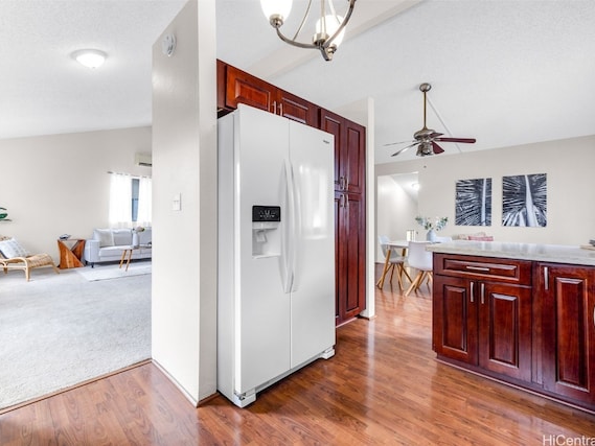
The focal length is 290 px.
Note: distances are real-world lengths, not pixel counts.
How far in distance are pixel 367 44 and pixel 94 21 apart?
2.61 metres

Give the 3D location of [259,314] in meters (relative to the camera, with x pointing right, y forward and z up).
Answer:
(-0.24, 1.81, -0.57)

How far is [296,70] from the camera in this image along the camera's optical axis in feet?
11.7

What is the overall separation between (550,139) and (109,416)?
7.03 m

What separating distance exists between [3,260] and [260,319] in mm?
5694

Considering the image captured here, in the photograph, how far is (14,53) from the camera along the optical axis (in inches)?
117

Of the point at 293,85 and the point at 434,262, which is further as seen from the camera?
the point at 293,85

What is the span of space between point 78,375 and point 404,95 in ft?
15.4

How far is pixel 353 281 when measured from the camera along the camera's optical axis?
10.1 feet

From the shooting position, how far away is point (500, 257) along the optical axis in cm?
195

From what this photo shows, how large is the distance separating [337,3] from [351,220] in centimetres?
208

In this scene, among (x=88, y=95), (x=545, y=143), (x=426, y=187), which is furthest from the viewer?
(x=426, y=187)

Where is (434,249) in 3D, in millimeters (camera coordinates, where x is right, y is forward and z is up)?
(1030, 2215, -197)

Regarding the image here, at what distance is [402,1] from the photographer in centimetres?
253

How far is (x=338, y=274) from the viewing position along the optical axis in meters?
2.86

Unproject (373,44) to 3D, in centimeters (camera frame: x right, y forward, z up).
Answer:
(80, 310, 189)

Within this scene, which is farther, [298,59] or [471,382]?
[298,59]

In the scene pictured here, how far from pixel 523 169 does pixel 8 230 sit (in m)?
10.1

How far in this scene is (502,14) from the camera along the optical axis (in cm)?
267

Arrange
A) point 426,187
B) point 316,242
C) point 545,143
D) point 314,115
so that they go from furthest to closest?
point 426,187 > point 545,143 > point 314,115 > point 316,242

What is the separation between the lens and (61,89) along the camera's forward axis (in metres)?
4.01

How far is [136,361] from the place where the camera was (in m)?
2.26
